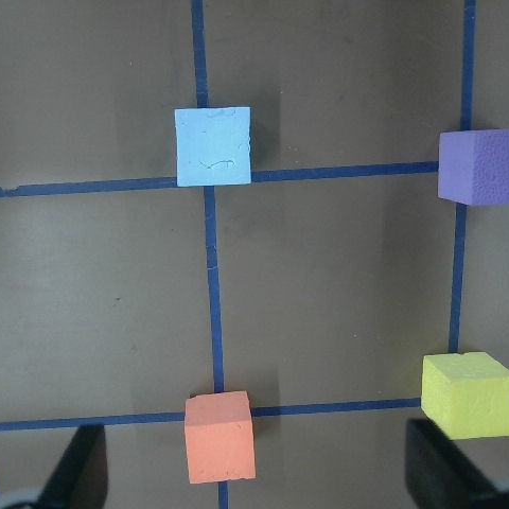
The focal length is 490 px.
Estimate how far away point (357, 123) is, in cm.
44.6
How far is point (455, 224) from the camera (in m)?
0.467
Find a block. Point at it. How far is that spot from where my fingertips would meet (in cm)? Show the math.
Where the fingertips would meet: at (252, 432), depth ≈ 16.0 cm
Block: at (467, 389), depth ≈ 43.7 cm
Ahead = object depth - fingertip depth = 43.7 - 16.0 = 27.7 cm
Right of the fingertips ≈ 21.1 cm
Down from the fingertips ≈ 6.2 cm
Total distance = sqrt(ahead^2 + right^2 + down^2) = sqrt(27.7^2 + 21.1^2 + 6.2^2) = 35.4 cm
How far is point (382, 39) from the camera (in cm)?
43.1
